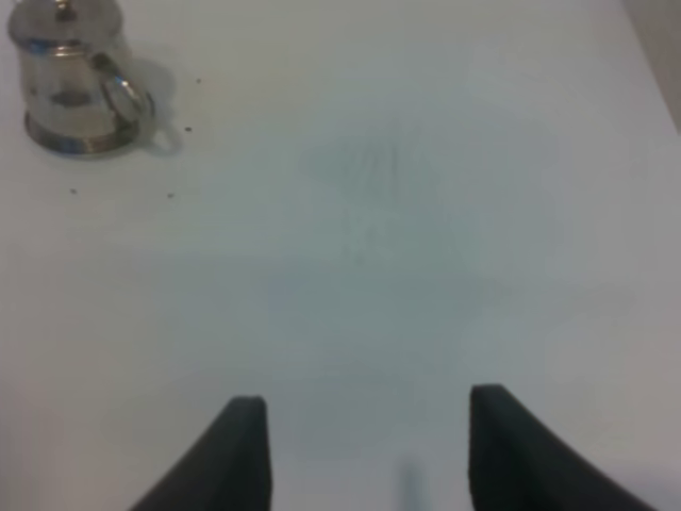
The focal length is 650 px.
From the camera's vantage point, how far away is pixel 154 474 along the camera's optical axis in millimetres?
364

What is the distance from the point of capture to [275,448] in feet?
1.235

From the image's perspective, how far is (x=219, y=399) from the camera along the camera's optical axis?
393mm

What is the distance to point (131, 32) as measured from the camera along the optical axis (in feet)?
1.950

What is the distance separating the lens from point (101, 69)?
452mm

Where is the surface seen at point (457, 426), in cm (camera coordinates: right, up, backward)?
(6.9, -10.2, -39.4)

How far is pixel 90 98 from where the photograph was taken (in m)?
0.463

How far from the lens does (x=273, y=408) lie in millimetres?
392

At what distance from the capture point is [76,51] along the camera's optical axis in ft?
1.412

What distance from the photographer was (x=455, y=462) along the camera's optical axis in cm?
38.1
